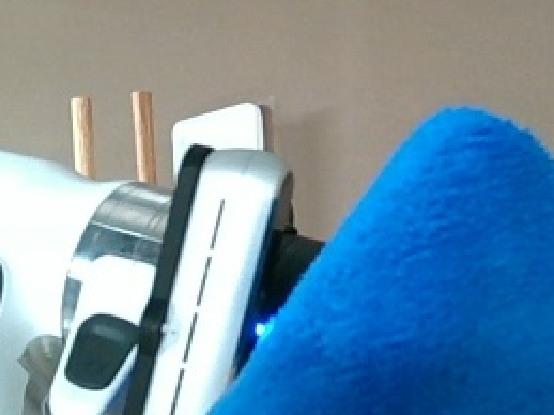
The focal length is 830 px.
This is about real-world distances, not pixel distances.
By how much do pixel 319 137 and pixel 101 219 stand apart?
0.375 m

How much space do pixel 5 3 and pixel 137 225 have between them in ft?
2.596

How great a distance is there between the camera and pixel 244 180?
0.879ft

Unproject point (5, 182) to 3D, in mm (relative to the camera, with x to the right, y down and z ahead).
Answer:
(-103, -9, 321)

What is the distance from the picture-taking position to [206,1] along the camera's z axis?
2.466 feet

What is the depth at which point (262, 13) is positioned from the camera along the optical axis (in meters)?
0.705

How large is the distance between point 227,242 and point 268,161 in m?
0.033

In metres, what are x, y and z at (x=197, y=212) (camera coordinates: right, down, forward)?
(-0.025, 0.002, 0.268)

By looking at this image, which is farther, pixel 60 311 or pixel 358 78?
pixel 358 78

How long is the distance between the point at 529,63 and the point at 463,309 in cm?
43.4

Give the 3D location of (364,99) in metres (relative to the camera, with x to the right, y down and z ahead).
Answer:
(0.066, -0.080, 0.625)

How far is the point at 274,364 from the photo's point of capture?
0.140 metres

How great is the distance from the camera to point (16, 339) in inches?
11.62

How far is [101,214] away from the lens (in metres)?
0.297

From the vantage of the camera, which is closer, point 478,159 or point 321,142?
point 478,159

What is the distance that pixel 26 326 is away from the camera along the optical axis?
29.6 centimetres

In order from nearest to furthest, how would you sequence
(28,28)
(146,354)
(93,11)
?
(146,354) → (93,11) → (28,28)

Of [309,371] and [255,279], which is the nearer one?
[309,371]

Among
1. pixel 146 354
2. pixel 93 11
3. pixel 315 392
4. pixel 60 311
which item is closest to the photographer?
pixel 315 392

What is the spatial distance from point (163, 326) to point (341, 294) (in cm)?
13.1

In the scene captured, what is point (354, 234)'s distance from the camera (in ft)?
0.470

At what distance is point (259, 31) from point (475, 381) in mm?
592

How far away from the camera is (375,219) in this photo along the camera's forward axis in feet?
0.467
